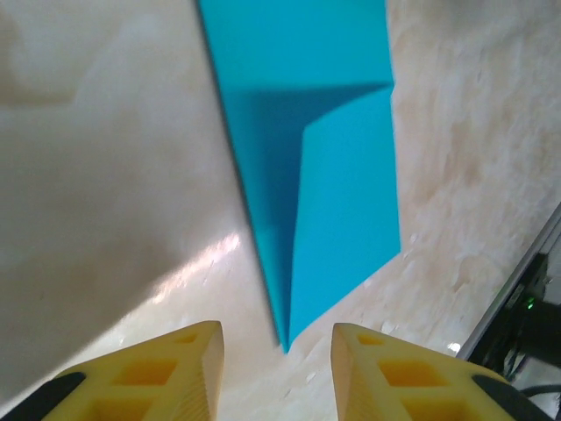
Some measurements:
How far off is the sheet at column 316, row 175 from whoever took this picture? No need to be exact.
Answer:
That's 0.14 m.
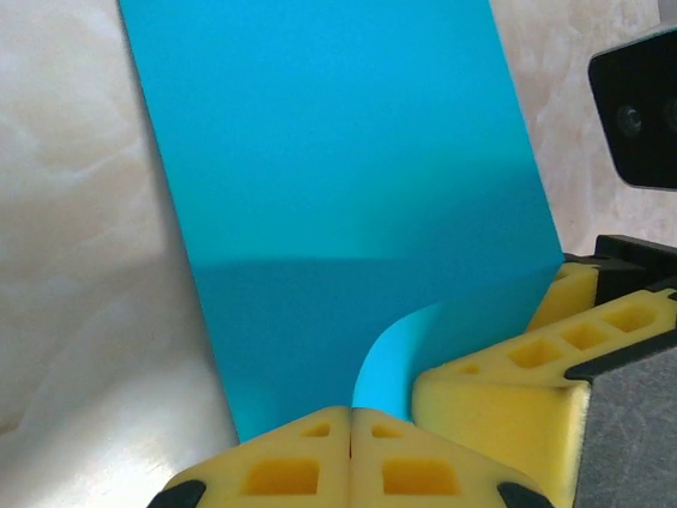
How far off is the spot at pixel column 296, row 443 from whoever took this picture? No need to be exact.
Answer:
That's 0.07 m.
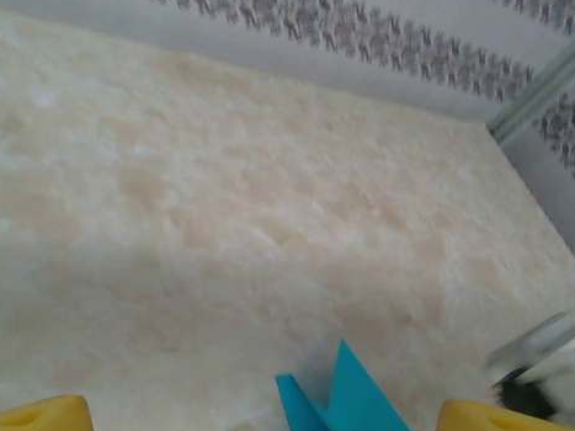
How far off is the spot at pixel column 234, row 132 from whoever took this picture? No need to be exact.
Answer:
That's 0.51 m.
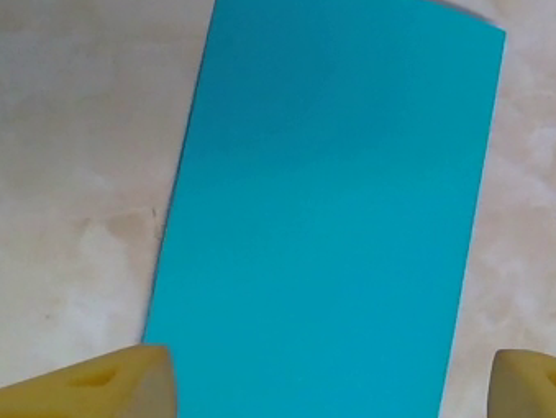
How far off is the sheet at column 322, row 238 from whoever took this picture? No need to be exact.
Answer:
That's 0.20 m.
